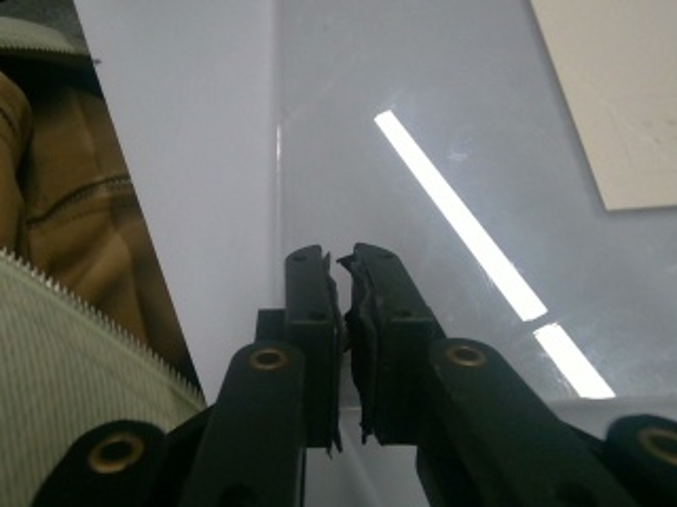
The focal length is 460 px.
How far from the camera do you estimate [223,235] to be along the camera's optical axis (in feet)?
0.442

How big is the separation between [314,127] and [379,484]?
0.350 feet

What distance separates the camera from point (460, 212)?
136 millimetres

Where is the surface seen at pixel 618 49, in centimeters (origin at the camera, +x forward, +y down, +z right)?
(15.9, -6.7, 9.1)

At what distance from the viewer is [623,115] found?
147 mm

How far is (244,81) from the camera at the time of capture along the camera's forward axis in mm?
163

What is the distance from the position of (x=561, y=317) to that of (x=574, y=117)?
6.6cm

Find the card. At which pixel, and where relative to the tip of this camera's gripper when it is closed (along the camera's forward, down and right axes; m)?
[654, 96], offset (0.037, -0.055, 0.098)

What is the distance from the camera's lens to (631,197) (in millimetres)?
134

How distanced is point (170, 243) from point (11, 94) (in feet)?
0.359

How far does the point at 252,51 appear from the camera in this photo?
0.553 feet

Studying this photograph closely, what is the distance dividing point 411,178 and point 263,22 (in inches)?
3.58

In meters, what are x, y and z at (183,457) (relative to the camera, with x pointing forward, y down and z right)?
(0.059, 0.027, -0.021)

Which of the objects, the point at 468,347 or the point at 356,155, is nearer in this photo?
the point at 468,347

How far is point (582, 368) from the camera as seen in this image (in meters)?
0.118

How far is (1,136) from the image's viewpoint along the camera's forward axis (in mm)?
159

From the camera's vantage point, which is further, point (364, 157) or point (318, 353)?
point (364, 157)

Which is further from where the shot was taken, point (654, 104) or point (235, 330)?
point (654, 104)
